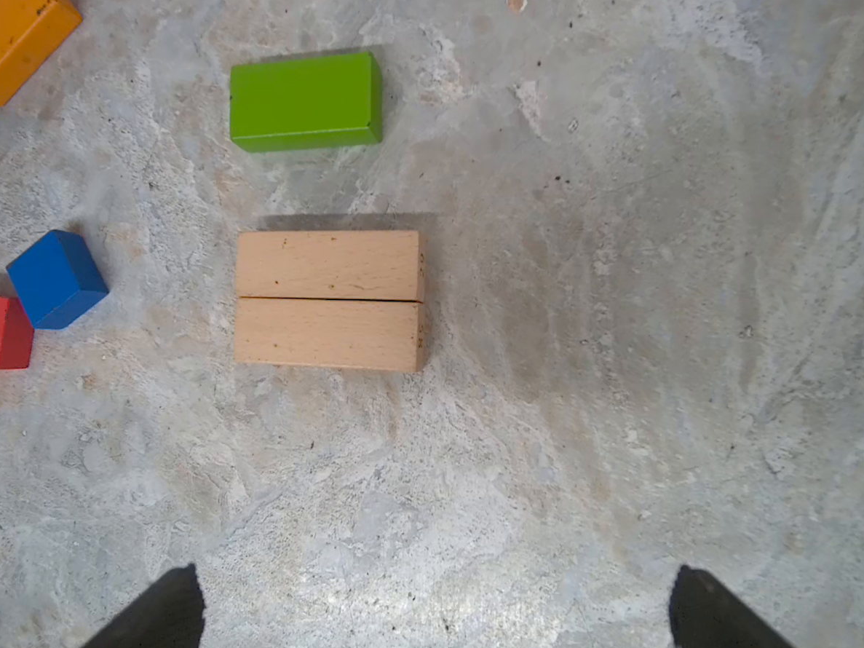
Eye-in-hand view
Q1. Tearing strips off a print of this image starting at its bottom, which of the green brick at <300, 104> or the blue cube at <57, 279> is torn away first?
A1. the blue cube

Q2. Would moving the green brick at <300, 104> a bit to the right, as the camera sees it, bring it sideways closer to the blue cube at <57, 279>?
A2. no

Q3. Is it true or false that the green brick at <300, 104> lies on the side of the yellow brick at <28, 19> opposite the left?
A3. true

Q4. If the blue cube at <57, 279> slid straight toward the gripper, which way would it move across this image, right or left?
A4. right

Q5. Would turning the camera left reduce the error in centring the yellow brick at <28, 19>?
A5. yes

